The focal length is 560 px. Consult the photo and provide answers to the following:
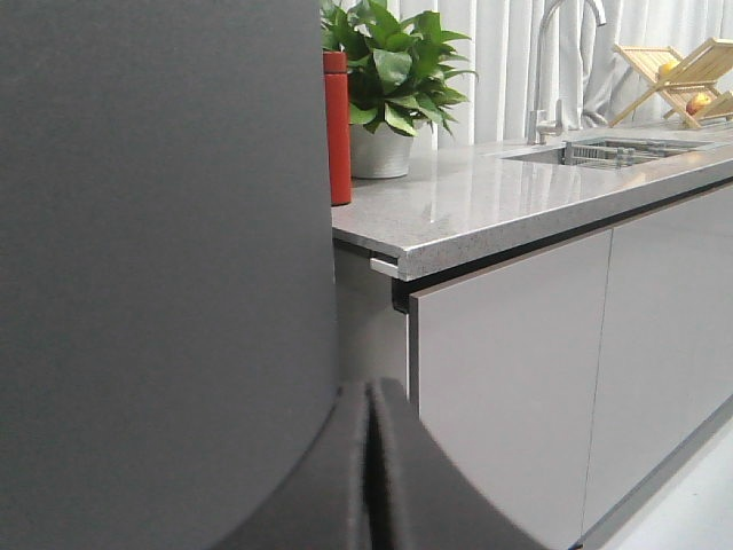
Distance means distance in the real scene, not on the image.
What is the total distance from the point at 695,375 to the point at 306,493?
62.15 inches

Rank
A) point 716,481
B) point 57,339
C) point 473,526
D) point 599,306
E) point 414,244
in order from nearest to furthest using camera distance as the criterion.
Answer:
point 473,526 < point 57,339 < point 414,244 < point 599,306 < point 716,481

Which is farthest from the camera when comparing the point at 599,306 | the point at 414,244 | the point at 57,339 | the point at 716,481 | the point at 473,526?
the point at 716,481

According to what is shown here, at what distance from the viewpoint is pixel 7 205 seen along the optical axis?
1.242ft

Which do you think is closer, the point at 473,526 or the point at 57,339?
the point at 473,526

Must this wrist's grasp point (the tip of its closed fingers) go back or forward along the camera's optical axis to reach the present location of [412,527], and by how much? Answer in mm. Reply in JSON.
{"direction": "back", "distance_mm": 52}

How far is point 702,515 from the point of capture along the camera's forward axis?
4.456 feet

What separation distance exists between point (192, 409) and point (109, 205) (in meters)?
0.205

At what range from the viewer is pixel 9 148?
1.224ft

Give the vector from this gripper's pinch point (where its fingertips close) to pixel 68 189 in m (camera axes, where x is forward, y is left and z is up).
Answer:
(0.286, 0.217, 0.084)

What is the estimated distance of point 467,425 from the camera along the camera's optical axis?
83.5 cm

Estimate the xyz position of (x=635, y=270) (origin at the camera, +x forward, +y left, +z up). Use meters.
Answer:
(1.062, -0.497, -0.015)

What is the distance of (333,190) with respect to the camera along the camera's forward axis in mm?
913

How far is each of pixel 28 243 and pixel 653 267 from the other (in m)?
1.068

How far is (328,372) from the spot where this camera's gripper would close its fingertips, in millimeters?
542

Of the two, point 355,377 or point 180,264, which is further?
point 355,377

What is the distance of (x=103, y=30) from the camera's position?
39.9 centimetres

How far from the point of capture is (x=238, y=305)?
0.541 metres

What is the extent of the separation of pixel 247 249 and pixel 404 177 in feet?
2.313

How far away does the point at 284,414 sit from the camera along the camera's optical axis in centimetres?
60.6

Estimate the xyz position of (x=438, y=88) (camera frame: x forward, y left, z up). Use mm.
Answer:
(1144, -136, 355)

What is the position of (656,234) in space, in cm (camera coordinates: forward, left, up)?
(108.7, -55.0, 5.5)

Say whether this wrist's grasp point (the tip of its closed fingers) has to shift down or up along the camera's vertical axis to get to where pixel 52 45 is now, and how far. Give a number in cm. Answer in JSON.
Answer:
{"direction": "up", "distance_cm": 17.7}

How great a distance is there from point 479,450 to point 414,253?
1.198 ft

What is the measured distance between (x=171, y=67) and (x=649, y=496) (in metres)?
1.499

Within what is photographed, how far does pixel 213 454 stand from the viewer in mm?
547

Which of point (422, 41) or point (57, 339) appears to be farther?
point (422, 41)
